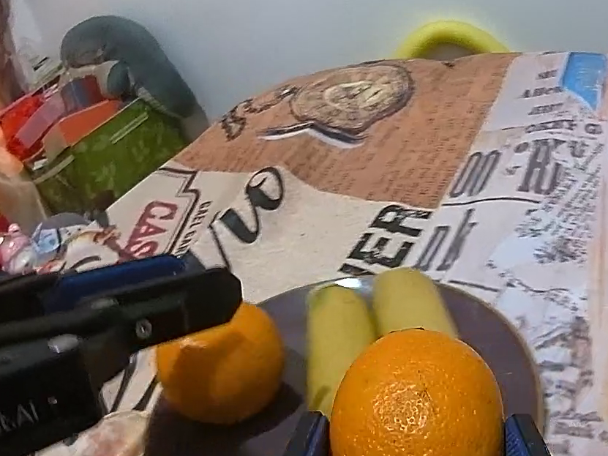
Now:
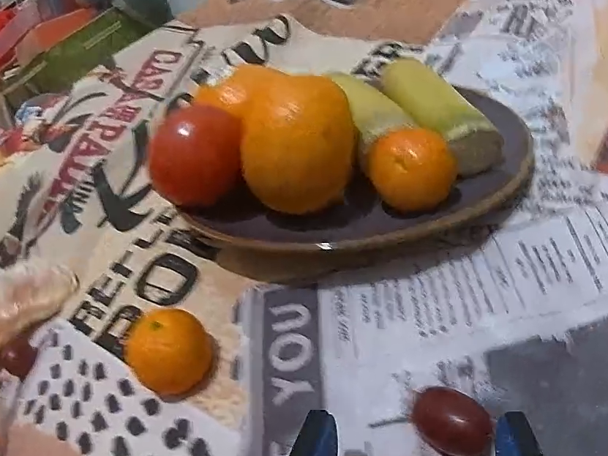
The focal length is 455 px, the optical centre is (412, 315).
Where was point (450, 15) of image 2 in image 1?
[463, 158]
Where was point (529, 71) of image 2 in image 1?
[552, 253]
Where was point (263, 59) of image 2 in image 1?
[254, 232]
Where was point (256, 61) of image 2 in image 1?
[246, 235]
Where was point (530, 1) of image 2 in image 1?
[553, 132]
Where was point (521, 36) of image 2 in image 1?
[543, 195]
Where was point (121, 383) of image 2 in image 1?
out of view
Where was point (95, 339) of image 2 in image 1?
out of view
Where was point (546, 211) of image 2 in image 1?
out of view
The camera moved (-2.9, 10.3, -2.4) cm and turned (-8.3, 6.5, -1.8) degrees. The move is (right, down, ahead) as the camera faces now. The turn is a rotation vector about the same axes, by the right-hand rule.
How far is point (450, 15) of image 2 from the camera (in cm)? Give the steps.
In image 1: (463, 158)
Lens distortion: too large to triangulate
Depth ≈ 35.9 cm
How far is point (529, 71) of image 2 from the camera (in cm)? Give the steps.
In image 1: (552, 253)
Lens distortion: too large to triangulate
Depth ≈ 28.3 cm
